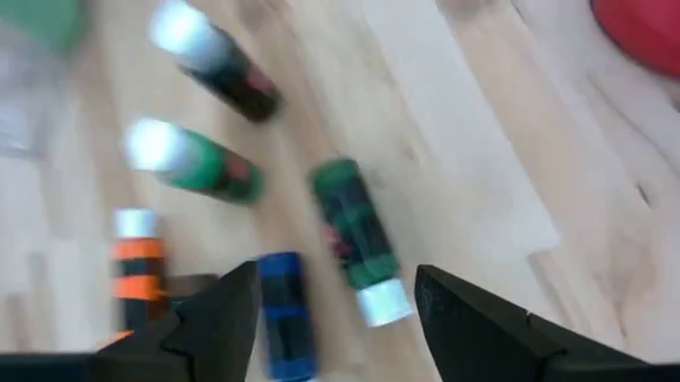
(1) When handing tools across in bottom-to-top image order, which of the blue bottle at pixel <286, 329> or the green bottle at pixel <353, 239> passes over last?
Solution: The green bottle.
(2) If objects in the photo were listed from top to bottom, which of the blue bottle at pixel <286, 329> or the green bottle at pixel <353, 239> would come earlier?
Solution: The green bottle.
